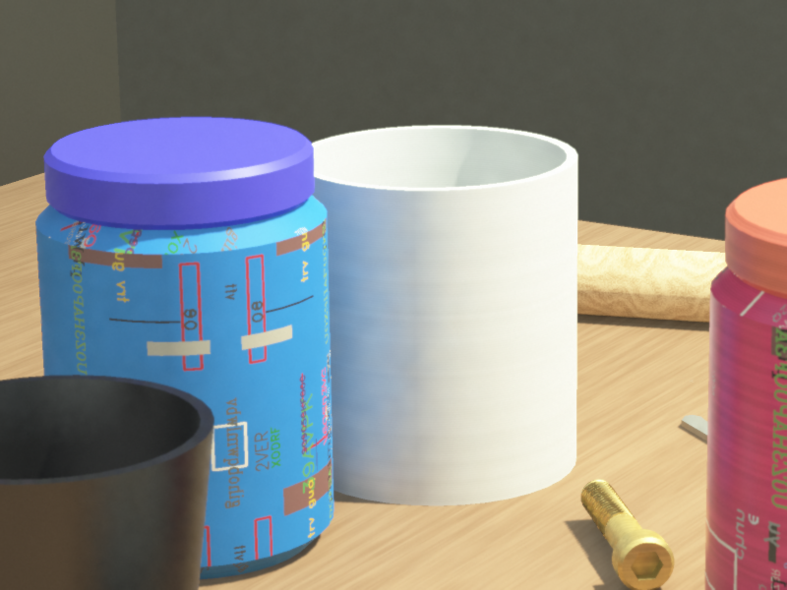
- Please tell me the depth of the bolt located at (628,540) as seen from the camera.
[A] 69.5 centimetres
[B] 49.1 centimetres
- A
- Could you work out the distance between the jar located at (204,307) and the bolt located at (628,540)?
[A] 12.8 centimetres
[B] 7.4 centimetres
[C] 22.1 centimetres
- A
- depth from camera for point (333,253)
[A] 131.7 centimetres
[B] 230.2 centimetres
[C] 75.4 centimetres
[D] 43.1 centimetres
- C
